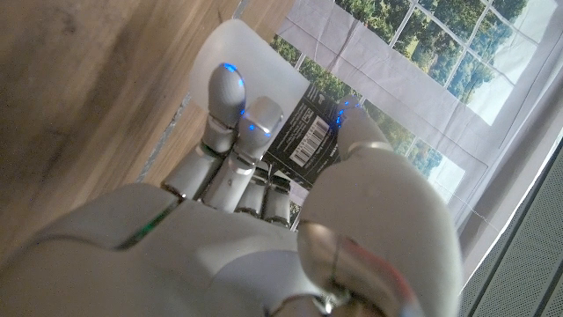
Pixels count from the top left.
Q1. am i right that the point at (435, 43) is further from camera than the point at (89, 36)
Yes or no?
A1. yes

Q2. How much further from the lens than the point at (138, 121) is the point at (186, 120), in cm?
A2. 9.9

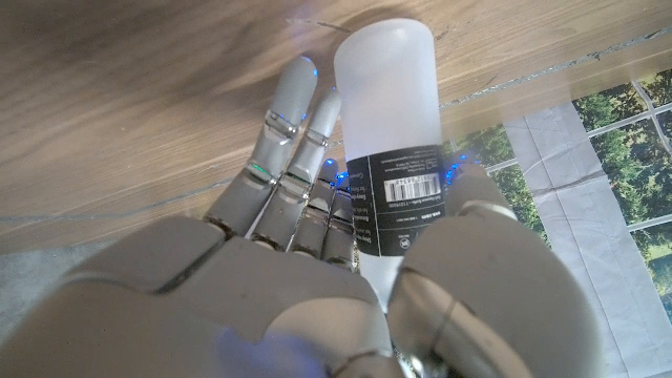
Q3. am i right that the bottle at (391, 126) is further from camera than the point at (488, 82)
Yes or no?
A3. no

Q4. How much further from the lens than the point at (575, 54) is the point at (446, 125), in cm?
A4. 14.6

